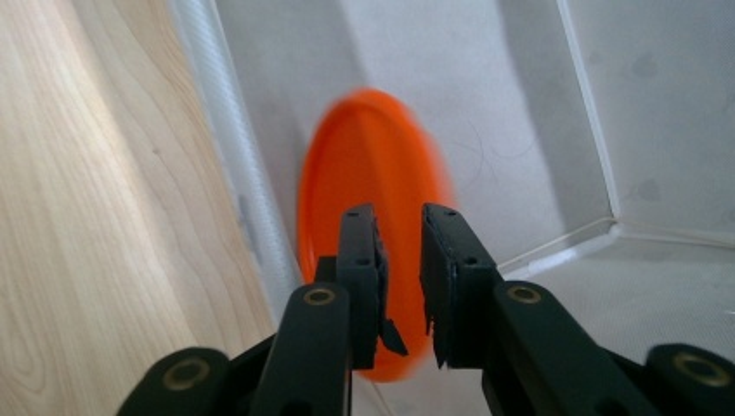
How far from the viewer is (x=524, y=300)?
6.8 centimetres

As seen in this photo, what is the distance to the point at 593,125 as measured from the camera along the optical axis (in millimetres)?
312

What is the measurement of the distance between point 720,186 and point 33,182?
443 mm

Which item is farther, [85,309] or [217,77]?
[85,309]

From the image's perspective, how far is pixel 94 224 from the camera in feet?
0.814

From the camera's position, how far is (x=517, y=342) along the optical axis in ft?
0.194

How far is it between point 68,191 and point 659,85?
1.332ft

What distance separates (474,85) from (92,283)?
308mm

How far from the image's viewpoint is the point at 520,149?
0.304 m

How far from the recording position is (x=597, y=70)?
0.983ft

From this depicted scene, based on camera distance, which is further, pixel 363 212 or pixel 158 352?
pixel 158 352

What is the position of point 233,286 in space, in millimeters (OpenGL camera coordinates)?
(-94, -56, -266)

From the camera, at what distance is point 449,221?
0.311 feet

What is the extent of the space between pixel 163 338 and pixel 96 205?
3.97 inches

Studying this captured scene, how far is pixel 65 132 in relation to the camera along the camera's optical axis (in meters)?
0.244

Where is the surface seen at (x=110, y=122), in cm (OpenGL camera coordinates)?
(-17.1, 5.7, -24.8)

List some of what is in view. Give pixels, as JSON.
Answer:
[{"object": "blurred round orange plastic disc", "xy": [368, 182]}]

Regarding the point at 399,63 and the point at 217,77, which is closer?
the point at 217,77
